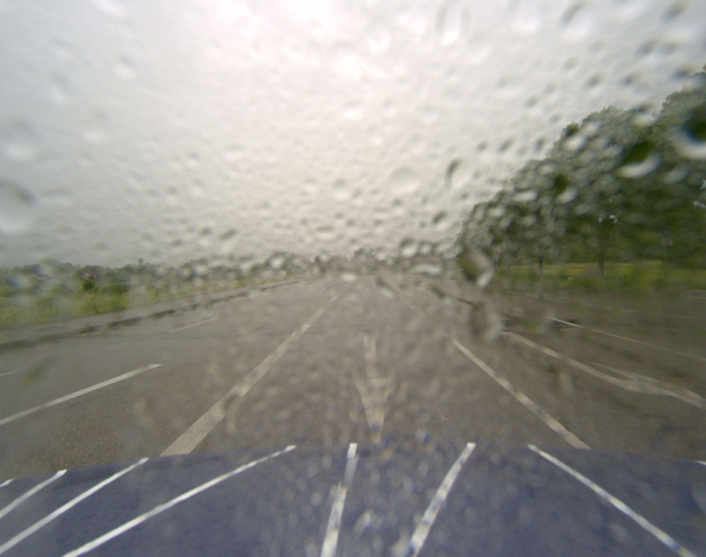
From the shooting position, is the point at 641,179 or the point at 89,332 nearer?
the point at 89,332

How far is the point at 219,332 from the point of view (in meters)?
10.0

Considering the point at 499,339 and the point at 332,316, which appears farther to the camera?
the point at 332,316

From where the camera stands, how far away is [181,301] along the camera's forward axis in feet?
61.9

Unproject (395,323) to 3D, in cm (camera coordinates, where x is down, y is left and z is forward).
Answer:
(130, -123, 1013)

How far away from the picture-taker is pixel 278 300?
750 inches

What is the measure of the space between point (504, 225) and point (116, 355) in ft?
113

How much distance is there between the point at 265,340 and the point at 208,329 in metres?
3.24

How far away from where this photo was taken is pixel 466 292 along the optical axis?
20.3 m

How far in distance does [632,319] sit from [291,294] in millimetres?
17962

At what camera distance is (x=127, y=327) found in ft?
39.9

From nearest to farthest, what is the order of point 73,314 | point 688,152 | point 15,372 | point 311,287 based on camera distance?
point 15,372 → point 73,314 → point 688,152 → point 311,287

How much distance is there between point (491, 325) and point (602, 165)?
19.6 metres

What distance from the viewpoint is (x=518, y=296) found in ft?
57.1

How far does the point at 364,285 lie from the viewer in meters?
29.7

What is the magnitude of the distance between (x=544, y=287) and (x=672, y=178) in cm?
858

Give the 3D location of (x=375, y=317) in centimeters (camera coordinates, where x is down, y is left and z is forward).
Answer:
(126, -74, 1154)

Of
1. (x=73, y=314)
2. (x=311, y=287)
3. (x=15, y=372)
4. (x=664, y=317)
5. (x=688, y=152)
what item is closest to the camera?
(x=15, y=372)

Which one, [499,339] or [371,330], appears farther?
[371,330]

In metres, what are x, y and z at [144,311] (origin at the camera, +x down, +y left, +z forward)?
(1.42, 8.96, 15.07)

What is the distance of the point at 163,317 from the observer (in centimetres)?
1433

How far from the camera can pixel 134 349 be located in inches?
329

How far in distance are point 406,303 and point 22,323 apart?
13.6 metres
